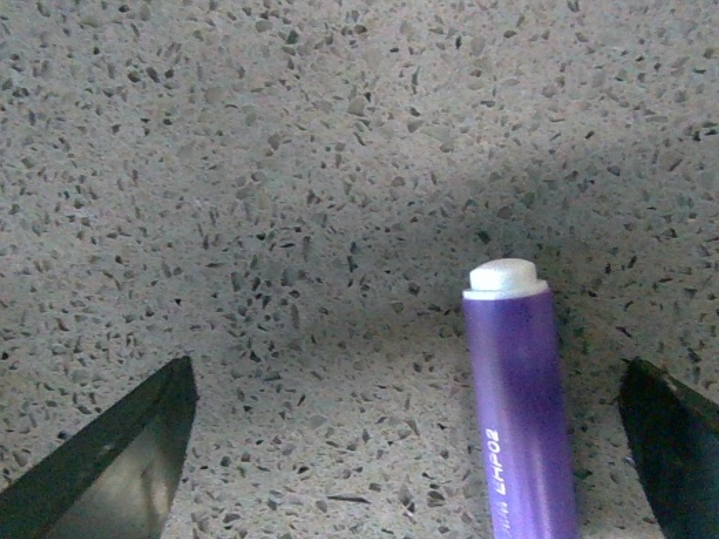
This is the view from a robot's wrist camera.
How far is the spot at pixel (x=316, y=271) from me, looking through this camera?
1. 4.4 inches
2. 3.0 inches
1
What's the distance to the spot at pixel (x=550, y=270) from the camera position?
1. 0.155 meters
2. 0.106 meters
2
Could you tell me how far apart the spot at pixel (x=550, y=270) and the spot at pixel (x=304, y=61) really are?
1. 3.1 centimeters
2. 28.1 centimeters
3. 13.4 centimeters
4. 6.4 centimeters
4
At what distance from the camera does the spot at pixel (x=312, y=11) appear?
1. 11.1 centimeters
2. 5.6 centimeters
1
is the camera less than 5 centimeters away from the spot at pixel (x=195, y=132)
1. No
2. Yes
1
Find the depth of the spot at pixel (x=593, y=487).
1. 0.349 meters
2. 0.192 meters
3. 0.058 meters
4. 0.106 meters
4
